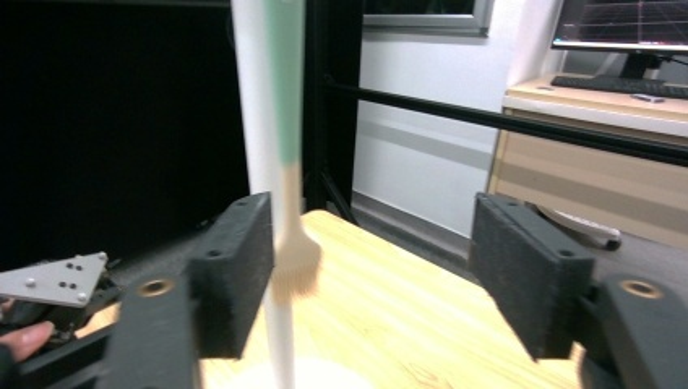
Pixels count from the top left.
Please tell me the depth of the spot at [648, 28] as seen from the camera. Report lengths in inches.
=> 49.2
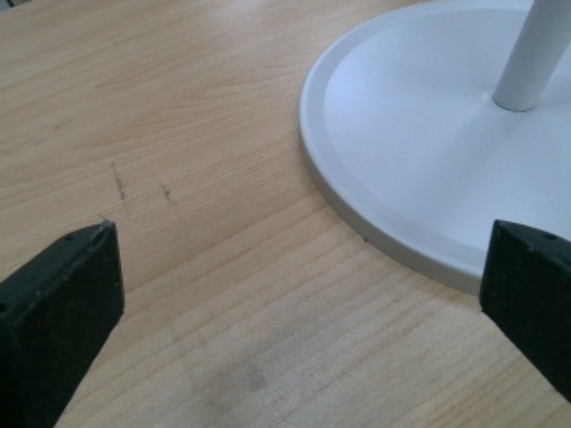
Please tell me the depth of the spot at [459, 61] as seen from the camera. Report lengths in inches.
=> 8.7
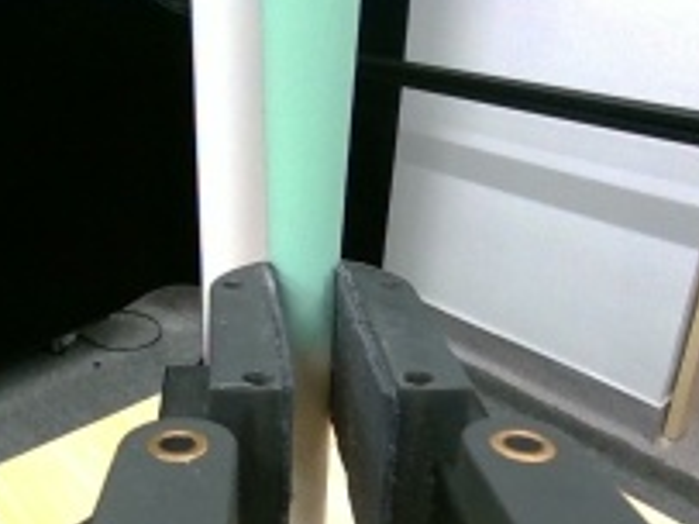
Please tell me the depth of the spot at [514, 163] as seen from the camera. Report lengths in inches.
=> 63.0
